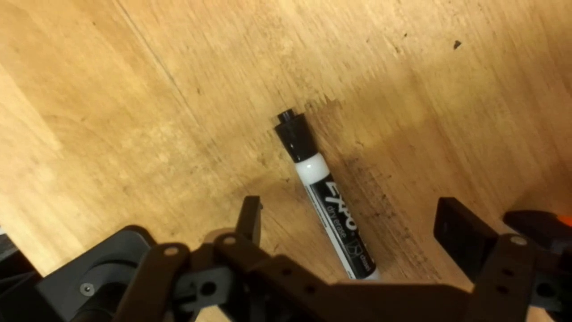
Question: How wide must the gripper open to fit around the glossy black cap? Give it in inches. Tell me briefly.
Answer: Approximately 0.6 in.

Question: How long is the glossy black cap, measured along its longest visible side? Give it in inches. Tell me briefly.
Answer: Roughly 1.1 in.

Question: Can you tell how far the glossy black cap is from the camera? Give it in inches. Tell me briefly.
Answer: Approximately 6.9 in.

